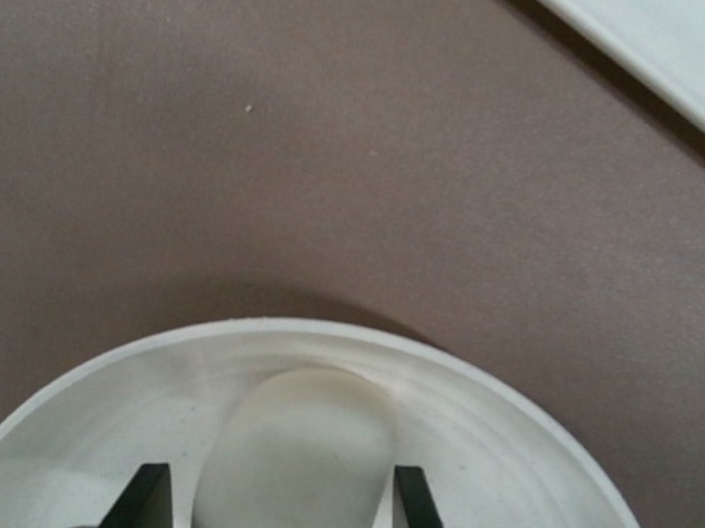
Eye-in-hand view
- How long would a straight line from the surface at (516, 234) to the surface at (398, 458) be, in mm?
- About 65 millimetres
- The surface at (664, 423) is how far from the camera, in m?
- About 0.167 metres
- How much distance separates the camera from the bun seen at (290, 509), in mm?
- About 133 millimetres
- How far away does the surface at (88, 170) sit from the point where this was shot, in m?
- About 0.157 metres
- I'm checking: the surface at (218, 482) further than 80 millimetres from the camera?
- Yes
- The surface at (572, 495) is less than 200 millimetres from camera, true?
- Yes
